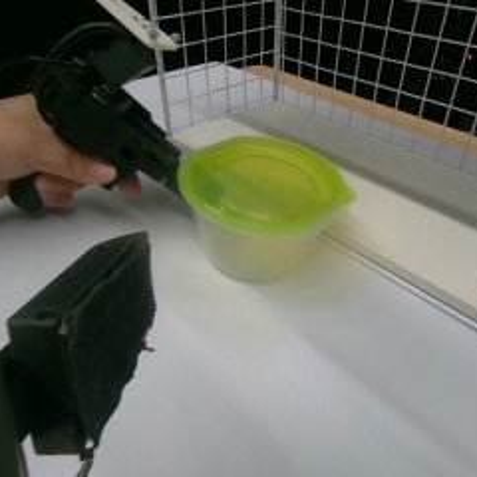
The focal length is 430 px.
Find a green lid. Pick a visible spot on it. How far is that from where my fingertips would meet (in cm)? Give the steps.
Where the fingertips would meet: pixel (309, 263), depth ≈ 11.2 cm
Green lid: pixel (259, 183), depth ≈ 31.2 cm
Forward = object depth − fingertip depth = 31.2 − 11.2 = 20.0 cm
Right of the fingertips ≈ -2.0 cm
Down from the fingertips ≈ -4.6 cm
Total distance = √(forward² + right² + down²) = √(20.0² + (-2.0)² + (-4.6)²) = 20.6 cm
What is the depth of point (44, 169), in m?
0.291
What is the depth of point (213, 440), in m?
0.206
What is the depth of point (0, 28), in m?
0.603
